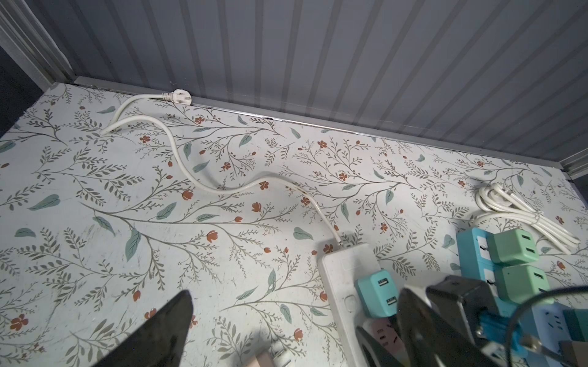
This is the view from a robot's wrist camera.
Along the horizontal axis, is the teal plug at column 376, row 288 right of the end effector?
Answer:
Yes
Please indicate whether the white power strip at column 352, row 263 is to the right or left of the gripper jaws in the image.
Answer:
Right
